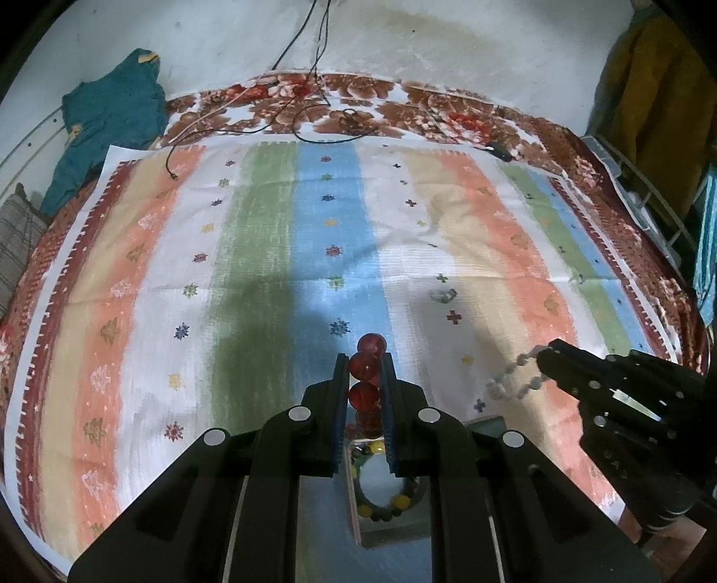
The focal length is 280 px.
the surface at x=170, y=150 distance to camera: 47 centimeters
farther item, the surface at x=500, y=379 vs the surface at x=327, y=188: The surface at x=327, y=188
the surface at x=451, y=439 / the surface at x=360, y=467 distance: 20 centimeters
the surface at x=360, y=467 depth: 22 centimeters
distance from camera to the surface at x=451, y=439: 7 centimeters
